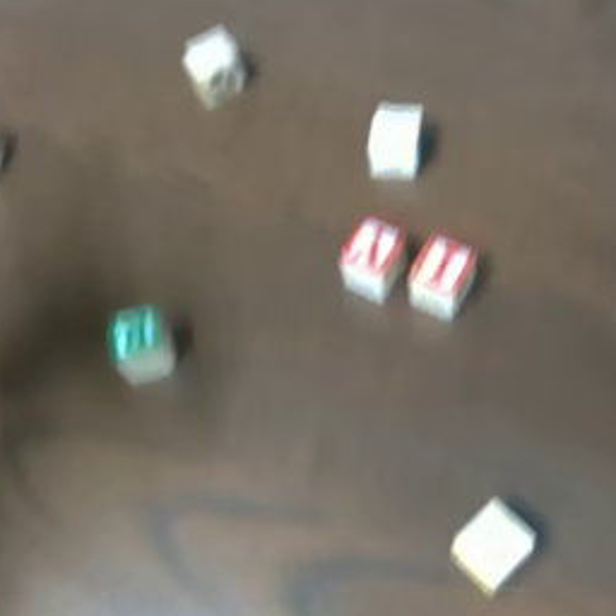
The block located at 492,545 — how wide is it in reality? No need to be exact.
4 cm
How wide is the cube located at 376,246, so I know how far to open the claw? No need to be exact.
4 cm
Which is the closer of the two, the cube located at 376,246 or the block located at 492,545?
The block
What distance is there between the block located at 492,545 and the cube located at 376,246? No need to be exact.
19 cm
